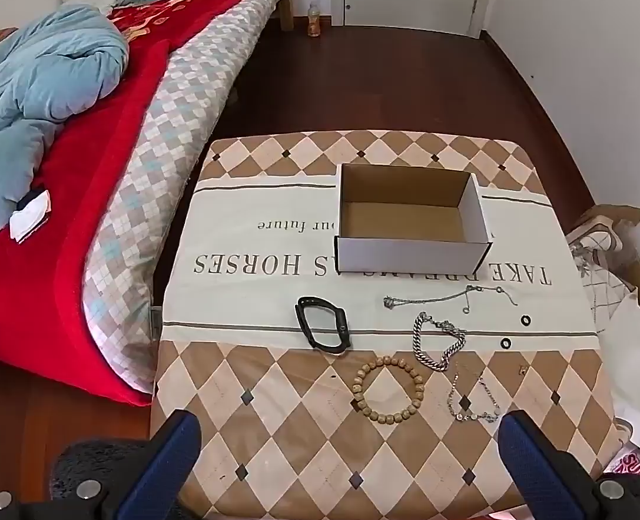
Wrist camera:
### Give me the range from the camera to the diamond-patterned cloth at (285, 437). (in mm) Return JSON.
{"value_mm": 338}

### Which is more close to camera, the spot at (212, 402) or the empty open cardboard box at (411, 221)? Return JSON.
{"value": "spot at (212, 402)"}

### Please tell me the depth of the bed at (80, 189) as seen from the camera. (in mm) Return JSON.
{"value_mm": 494}

### Let me check the distance from the empty open cardboard box at (411, 221) to the bed at (80, 189). (in mm) Return JSON.
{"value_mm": 524}

### How much distance separates the camera from the spot at (503, 43) in mm? Return JSON.
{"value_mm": 1593}

### What's the camera depth reading for the spot at (211, 436) in mm? Return JSON.
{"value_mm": 340}

### For this photo, is the spot at (591, 106) or the spot at (388, 227) closer to the camera? Return JSON.
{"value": "spot at (388, 227)"}

